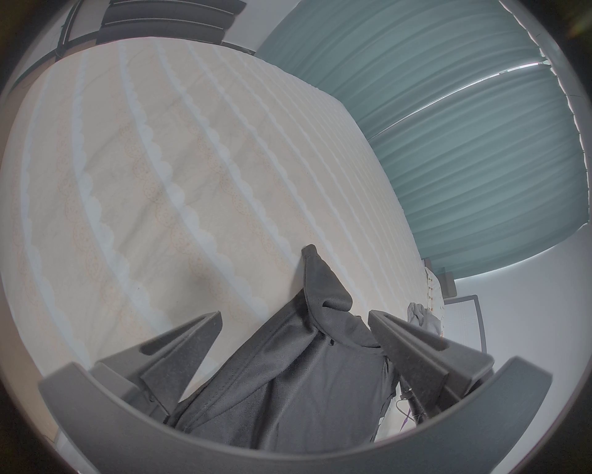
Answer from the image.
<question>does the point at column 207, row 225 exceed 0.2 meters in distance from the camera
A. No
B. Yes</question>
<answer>A</answer>
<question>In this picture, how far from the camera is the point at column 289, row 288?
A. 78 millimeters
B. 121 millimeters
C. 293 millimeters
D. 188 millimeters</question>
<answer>D</answer>
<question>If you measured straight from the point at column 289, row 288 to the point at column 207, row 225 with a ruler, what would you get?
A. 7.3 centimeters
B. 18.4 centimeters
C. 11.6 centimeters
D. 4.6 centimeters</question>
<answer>C</answer>
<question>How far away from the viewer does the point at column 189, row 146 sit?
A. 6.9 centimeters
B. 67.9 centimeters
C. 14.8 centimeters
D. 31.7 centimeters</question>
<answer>C</answer>
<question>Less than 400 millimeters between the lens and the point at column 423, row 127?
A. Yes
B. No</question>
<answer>B</answer>
